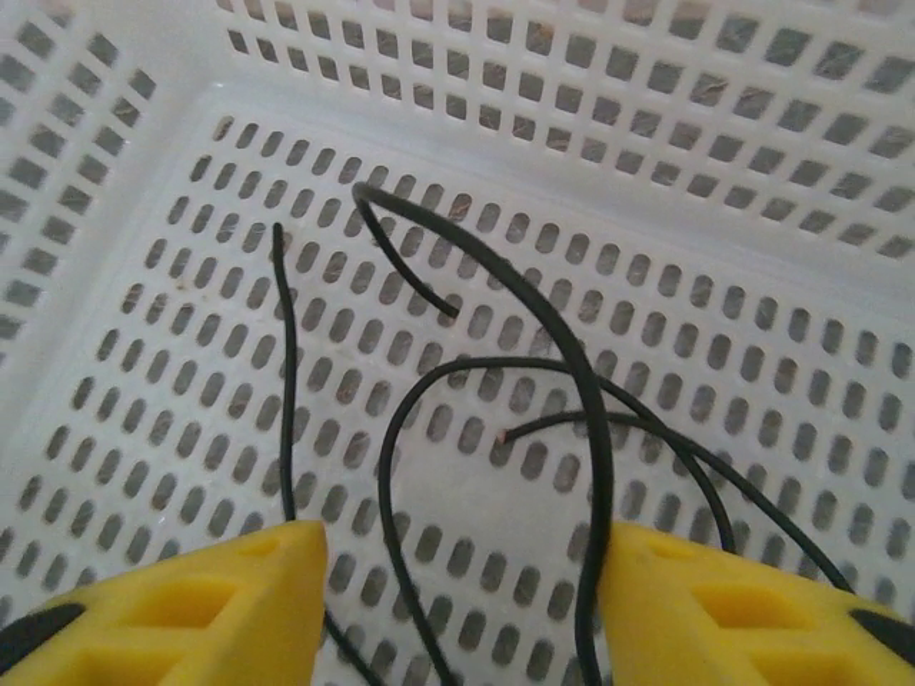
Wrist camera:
State the lateral offset of the white basket seen at (691, 167) with respect to the gripper tips.
(1) 62 mm right
(2) 62 mm left
(1)
what's the forward distance to the white basket seen at (691, 167) from the fingertips along the gripper's axis
(1) 173 mm
(2) 88 mm
(2)
